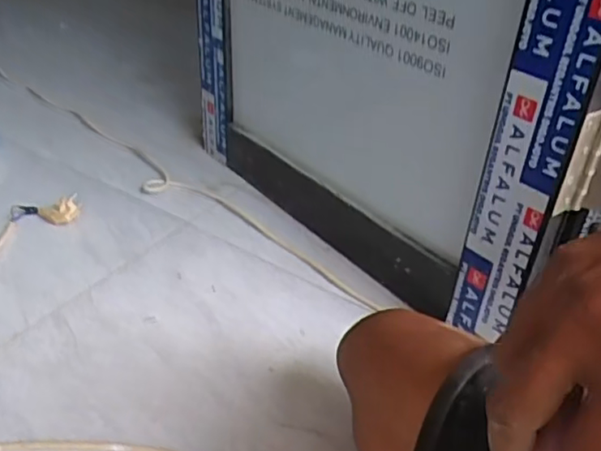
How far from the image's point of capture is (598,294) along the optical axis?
9.34 inches

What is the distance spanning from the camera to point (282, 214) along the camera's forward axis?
93.1 centimetres

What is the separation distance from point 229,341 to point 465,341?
31.0cm

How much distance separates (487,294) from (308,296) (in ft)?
0.734

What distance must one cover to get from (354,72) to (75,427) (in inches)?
20.26

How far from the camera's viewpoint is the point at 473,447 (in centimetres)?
42.9

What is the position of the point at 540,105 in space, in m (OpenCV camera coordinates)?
(0.208, -0.105, 0.535)

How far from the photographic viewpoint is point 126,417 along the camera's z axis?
2.006 ft

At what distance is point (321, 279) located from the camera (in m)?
0.802

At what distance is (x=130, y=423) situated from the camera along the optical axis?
1.989ft

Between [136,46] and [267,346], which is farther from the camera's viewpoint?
[136,46]

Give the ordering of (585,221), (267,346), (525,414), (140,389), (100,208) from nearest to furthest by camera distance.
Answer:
(525,414) < (585,221) < (140,389) < (267,346) < (100,208)

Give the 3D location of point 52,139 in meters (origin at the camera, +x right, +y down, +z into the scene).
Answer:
(-0.465, -0.162, 1.115)

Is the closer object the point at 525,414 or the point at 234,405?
the point at 525,414

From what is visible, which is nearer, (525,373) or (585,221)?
(525,373)

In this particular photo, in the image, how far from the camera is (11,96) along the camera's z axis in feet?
4.006

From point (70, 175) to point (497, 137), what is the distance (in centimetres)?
71.6

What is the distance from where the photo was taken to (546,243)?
0.590m

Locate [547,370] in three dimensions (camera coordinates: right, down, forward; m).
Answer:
(0.096, 0.056, 0.239)

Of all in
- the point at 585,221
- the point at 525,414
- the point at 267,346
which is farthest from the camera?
the point at 267,346

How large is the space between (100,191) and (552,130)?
0.691 m

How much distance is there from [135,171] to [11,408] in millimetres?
485

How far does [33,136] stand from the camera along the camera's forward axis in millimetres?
1122
